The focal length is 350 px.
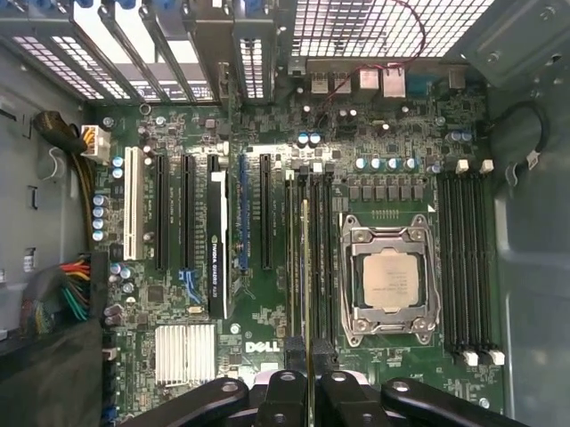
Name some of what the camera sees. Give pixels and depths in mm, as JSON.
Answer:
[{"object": "processor socket", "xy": [387, 280], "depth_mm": 273}, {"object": "motherboard", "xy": [268, 311], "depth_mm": 276}]

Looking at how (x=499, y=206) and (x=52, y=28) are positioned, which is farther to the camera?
(x=499, y=206)

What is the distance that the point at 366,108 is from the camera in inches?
11.40

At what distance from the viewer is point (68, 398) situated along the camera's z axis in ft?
0.673

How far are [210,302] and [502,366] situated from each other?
23.9 cm

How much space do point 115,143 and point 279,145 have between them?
0.131m

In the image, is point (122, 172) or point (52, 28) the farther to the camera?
point (122, 172)

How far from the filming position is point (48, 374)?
0.619ft

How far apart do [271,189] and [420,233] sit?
0.405 feet

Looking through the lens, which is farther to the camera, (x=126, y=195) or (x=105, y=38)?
(x=126, y=195)

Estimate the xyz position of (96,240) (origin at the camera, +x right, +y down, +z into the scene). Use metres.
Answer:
(-0.143, 0.017, 0.268)

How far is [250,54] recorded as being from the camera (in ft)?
0.690

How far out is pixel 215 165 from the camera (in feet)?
0.900

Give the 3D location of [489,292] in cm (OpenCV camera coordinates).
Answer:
(16.5, 5.9, 28.0)

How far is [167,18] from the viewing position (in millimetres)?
179

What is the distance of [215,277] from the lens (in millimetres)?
208

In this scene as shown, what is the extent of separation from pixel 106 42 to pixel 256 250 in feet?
0.553

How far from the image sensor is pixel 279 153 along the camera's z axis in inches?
11.21
